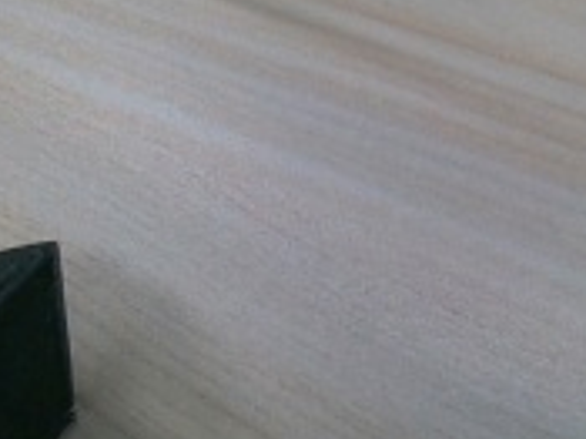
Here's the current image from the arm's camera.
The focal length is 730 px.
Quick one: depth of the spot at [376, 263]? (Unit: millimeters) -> Looks like 105 millimeters.
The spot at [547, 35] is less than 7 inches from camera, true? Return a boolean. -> true
